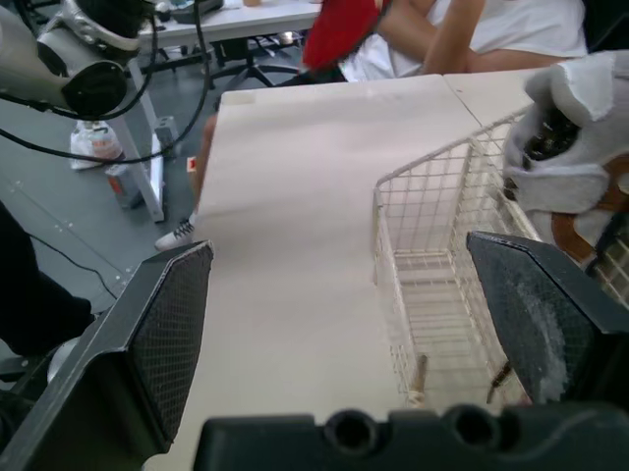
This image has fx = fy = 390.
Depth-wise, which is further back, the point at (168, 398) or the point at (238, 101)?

The farther one is the point at (238, 101).

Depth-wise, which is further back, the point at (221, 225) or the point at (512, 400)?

The farther one is the point at (221, 225).

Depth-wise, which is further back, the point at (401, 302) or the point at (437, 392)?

The farther one is the point at (437, 392).

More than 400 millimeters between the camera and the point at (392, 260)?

No.

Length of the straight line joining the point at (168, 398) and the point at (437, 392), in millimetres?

Best guess: 243 millimeters.

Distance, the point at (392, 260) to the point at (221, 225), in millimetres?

~238 millimeters

